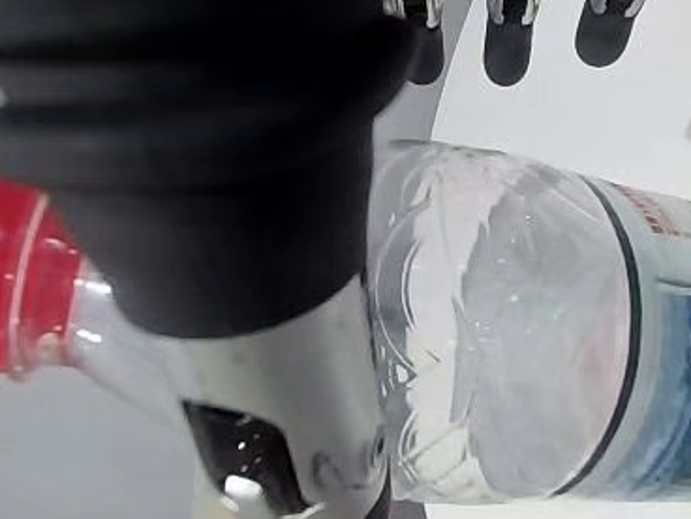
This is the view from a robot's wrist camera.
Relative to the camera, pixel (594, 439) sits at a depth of 3 in.
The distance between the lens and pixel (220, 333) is 2 in.
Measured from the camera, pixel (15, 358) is 3 in away.
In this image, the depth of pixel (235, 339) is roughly 2 in.
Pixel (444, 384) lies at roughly 3 in from the camera.
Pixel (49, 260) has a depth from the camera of 3 in.
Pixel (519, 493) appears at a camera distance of 4 in.
